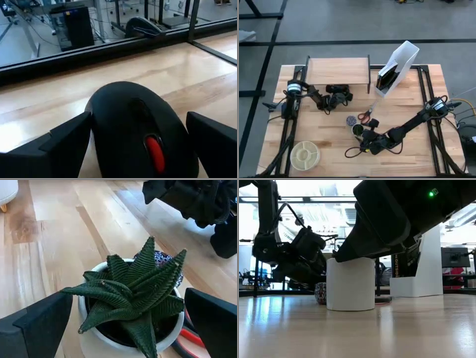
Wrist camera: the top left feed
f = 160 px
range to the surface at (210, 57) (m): 0.227
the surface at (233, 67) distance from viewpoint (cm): 20.1
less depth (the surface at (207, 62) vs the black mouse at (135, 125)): black mouse at (135, 125)
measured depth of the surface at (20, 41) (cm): 264.9
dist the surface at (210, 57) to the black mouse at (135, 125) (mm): 197
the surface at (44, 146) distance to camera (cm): 6.2
